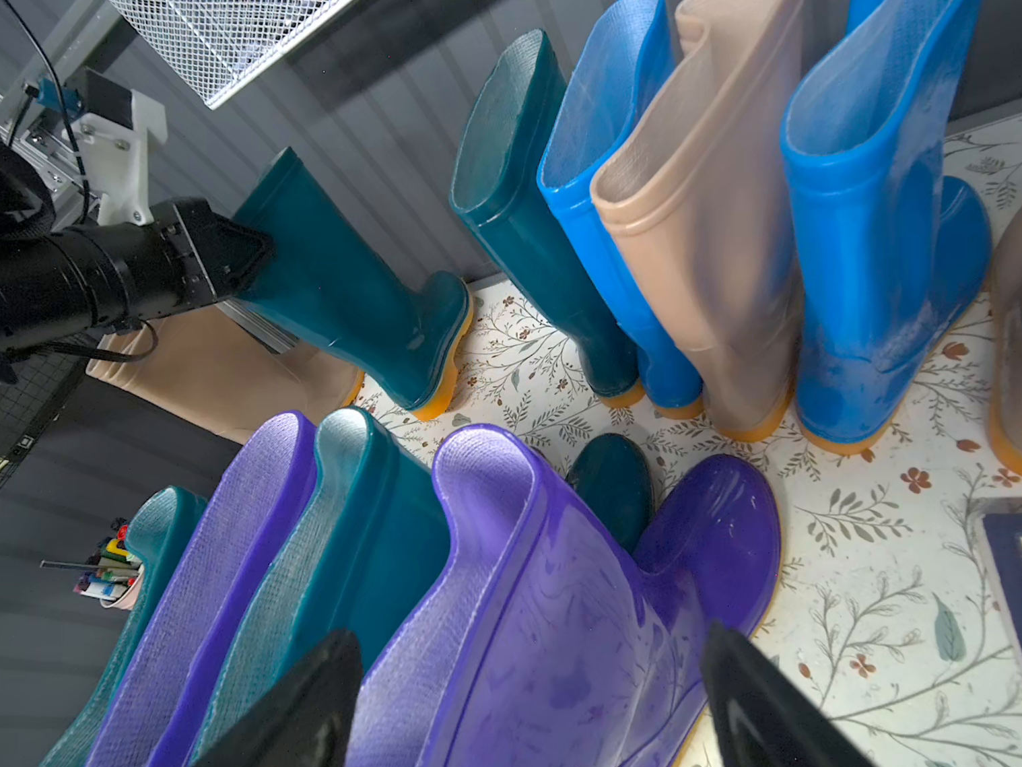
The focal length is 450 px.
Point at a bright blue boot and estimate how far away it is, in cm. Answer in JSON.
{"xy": [892, 228], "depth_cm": 18.0}
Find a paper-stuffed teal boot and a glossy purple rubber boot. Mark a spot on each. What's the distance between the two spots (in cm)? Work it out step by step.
Paper-stuffed teal boot: at (326, 290), depth ≈ 44.4 cm
Glossy purple rubber boot: at (533, 697), depth ≈ 14.8 cm
Difference in the image plane ≈ 27.9 cm
Depth difference = 44.4 − 14.8 = 29.6 cm
Total distance = √(difference in the image plane² + depth difference²) = √(27.9² + 29.6²) = 40.7 cm
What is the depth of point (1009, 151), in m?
0.401
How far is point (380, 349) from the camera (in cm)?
50.5
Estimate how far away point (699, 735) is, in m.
0.308
